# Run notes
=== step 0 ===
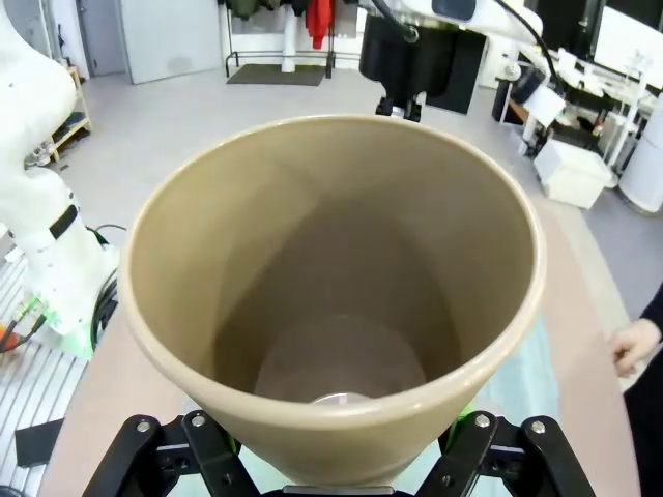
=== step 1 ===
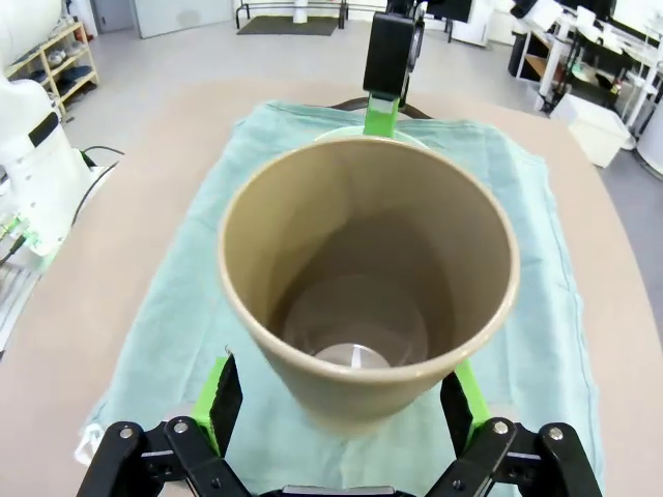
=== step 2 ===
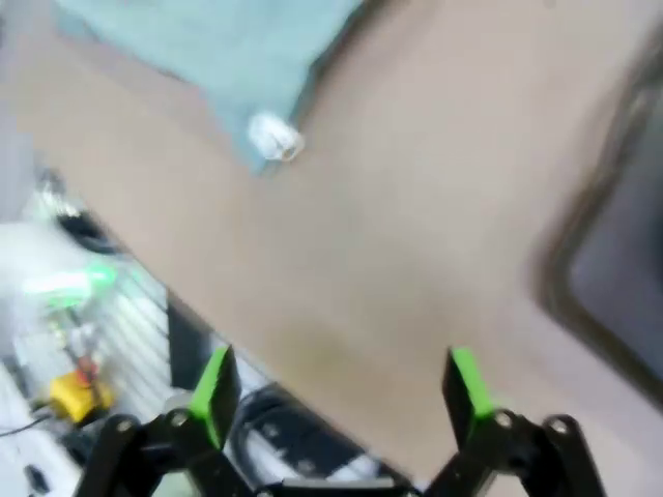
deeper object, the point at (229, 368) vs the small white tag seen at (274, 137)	the small white tag seen at (274, 137)
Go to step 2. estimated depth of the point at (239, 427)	1.4 ft
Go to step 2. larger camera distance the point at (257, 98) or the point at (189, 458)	the point at (257, 98)
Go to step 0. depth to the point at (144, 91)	10.4 ft
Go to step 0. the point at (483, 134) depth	8.5 ft
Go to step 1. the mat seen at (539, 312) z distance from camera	0.8 ft
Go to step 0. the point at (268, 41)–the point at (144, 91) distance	4.4 ft
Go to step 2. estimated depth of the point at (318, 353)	0.9 ft
